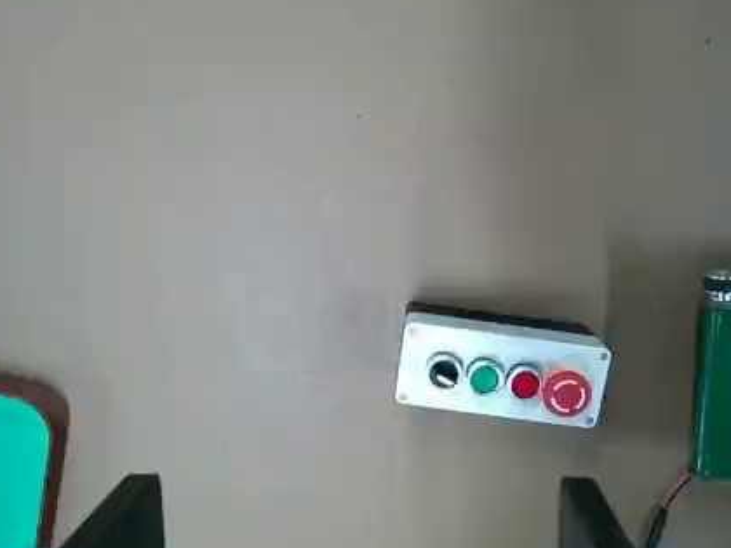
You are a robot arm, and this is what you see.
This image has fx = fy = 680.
Give me the depth of the control box near (x=500, y=366). Give it in millimeters.
=> About 546 mm.
Straight-line distance, the control box near (x=500, y=366) to the spot at pixel (x=51, y=279) in millimeters?
=> About 409 mm.
does the camera sit more than 1100 mm from the spot at pixel (x=51, y=279)
=> No.
What depth does the camera see the spot at pixel (x=82, y=138) at in millimeters?
=> About 597 mm.
The spot at pixel (x=197, y=305) — depth in millimeters?
=> About 625 mm.
How far is the spot at pixel (x=463, y=300) from me, looking through this camera in millimeters?
=> About 608 mm.
What's the distance to the spot at pixel (x=49, y=287) from the camera position in millimeters?
=> About 629 mm.
The spot at pixel (x=167, y=173) — depth in millimeters?
=> About 599 mm.
